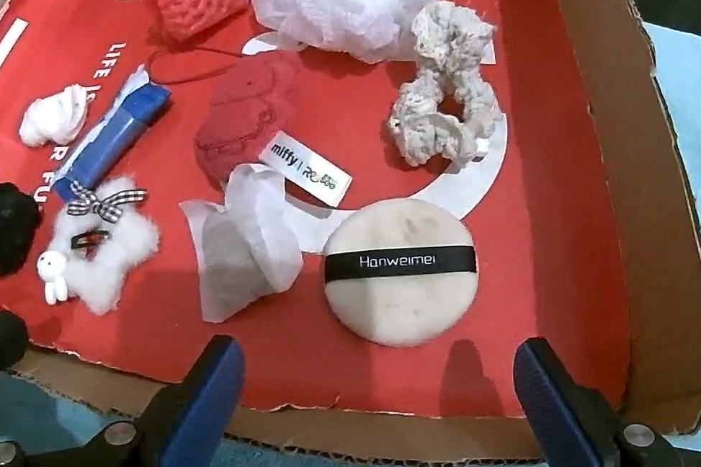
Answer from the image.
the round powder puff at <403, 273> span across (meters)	0.05
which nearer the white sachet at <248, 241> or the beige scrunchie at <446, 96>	white sachet
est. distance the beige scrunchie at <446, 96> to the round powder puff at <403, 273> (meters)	0.08
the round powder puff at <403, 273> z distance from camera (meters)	0.15
